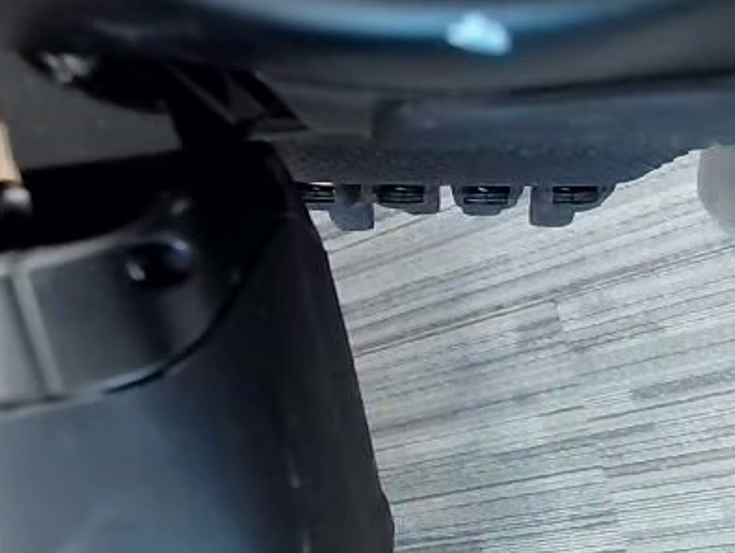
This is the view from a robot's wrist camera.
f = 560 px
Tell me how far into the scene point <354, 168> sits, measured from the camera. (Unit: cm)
~8.5 cm
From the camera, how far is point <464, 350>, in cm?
~63.7 cm
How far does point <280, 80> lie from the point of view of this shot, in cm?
~5.7 cm
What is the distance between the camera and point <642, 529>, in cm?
~52.8 cm
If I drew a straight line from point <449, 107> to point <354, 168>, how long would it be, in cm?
~2.6 cm
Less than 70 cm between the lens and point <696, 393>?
yes
